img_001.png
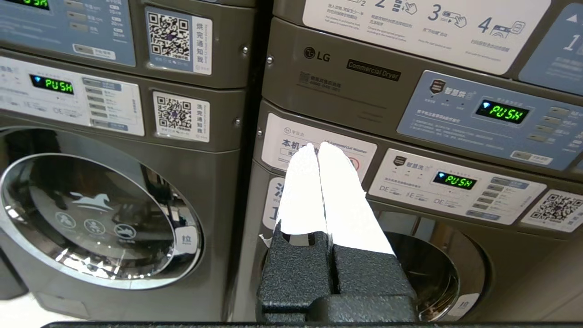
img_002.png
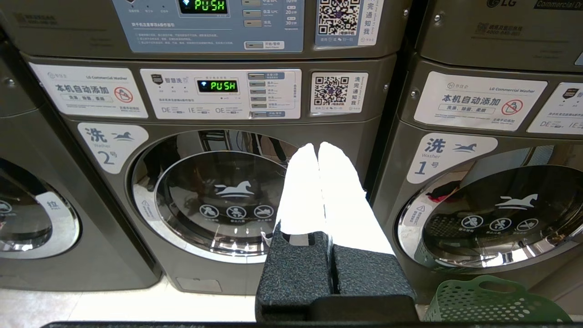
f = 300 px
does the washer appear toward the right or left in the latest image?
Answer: Right.
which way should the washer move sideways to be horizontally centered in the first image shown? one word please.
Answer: Right.
